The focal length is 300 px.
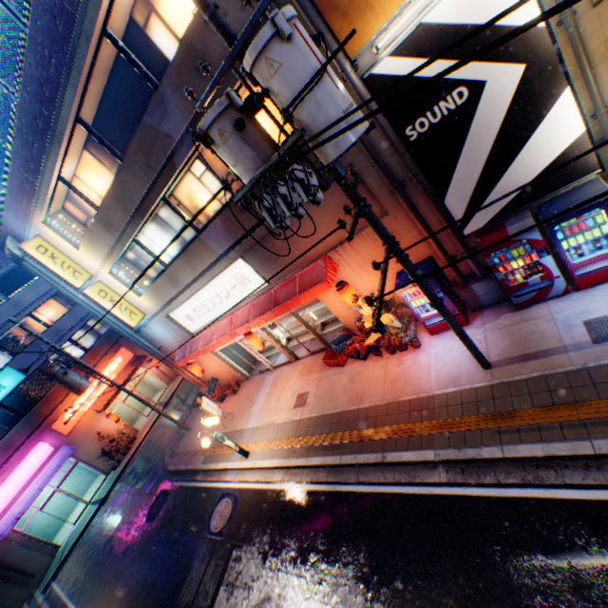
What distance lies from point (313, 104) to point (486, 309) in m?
7.40

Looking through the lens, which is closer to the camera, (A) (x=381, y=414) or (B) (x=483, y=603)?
(B) (x=483, y=603)

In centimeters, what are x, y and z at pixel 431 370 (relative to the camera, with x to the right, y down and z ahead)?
(355, 184, 845)

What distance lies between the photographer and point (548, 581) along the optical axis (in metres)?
4.59

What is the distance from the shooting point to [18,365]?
800 inches

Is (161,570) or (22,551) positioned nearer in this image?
(161,570)

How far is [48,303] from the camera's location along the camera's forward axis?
76.2 feet

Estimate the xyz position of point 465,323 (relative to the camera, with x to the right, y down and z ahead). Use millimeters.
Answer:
(4556, 551, 8602)

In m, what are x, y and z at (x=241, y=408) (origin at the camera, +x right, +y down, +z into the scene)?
(-3.01, 5.07, 14.69)

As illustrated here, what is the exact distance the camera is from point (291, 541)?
8133 millimetres

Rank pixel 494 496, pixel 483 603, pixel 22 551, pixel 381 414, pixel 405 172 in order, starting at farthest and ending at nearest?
pixel 22 551, pixel 381 414, pixel 405 172, pixel 494 496, pixel 483 603

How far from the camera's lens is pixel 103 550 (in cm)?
1520

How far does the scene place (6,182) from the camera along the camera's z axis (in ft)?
37.6

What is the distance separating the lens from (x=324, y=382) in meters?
11.5

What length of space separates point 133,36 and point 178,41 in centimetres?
131

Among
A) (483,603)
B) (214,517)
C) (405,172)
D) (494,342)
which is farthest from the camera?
(214,517)

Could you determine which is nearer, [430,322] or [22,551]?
[430,322]

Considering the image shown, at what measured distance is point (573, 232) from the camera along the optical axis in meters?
6.39

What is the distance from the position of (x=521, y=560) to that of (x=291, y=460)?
6.41m

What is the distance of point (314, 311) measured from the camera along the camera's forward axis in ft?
46.1

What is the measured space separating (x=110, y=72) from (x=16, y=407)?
22.1m

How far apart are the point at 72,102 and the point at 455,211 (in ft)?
34.7

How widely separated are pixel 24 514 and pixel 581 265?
2922cm
